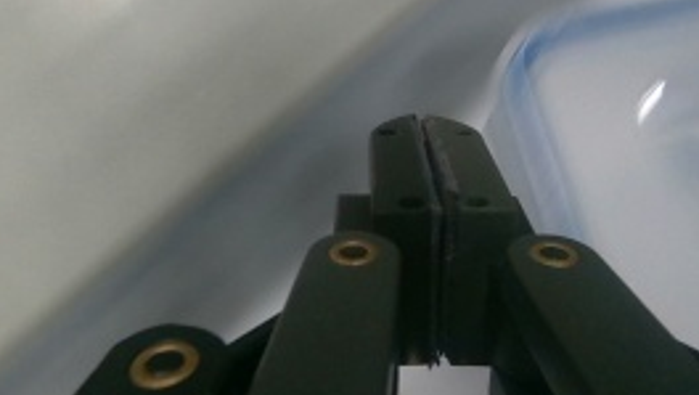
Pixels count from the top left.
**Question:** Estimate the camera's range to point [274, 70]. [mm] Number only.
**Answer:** 180

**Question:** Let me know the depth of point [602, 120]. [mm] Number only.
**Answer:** 184

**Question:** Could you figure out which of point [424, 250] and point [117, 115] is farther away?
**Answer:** point [117, 115]

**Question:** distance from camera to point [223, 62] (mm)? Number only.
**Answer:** 182

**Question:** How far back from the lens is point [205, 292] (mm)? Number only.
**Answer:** 168

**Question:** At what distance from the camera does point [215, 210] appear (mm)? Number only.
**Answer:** 178

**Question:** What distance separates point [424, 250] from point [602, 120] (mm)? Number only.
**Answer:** 125

